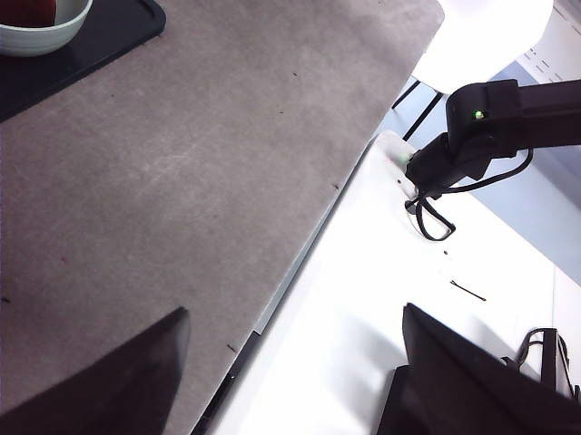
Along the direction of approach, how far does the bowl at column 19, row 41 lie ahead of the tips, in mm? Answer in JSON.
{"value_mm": 225}

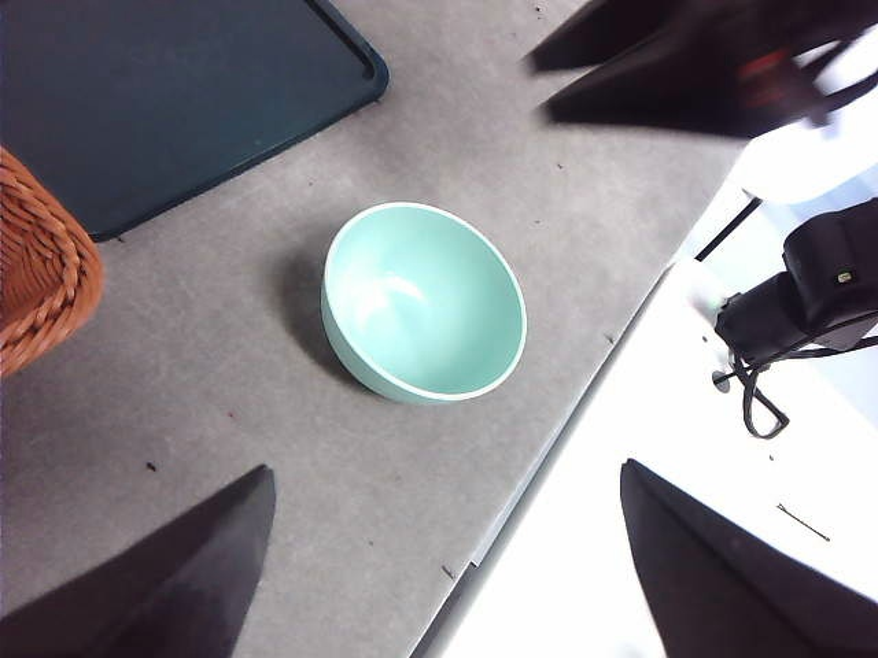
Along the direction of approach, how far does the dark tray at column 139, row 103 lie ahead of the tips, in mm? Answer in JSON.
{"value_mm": 283}

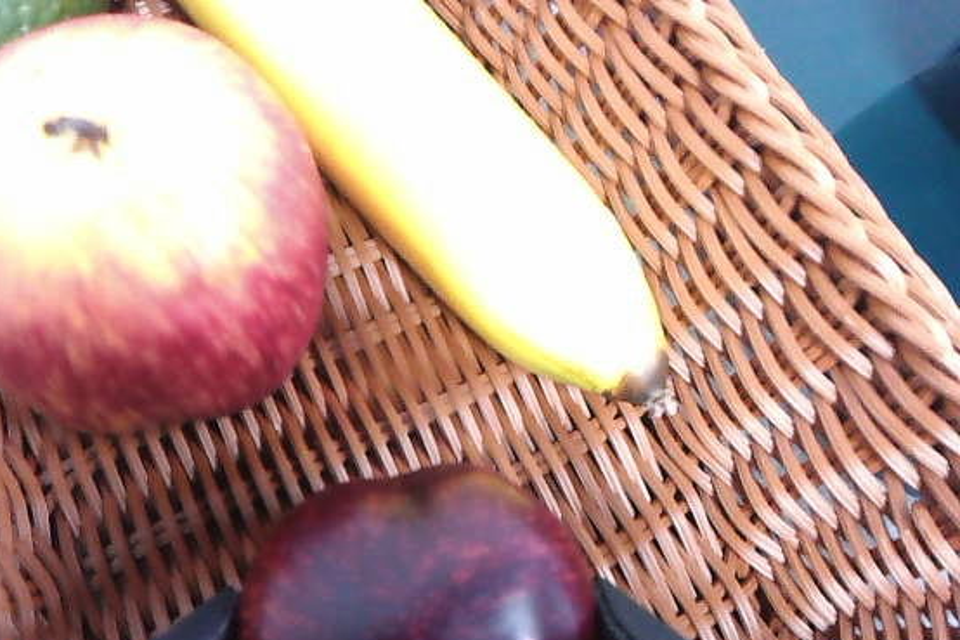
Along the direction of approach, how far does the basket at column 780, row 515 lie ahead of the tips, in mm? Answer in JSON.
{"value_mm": 39}

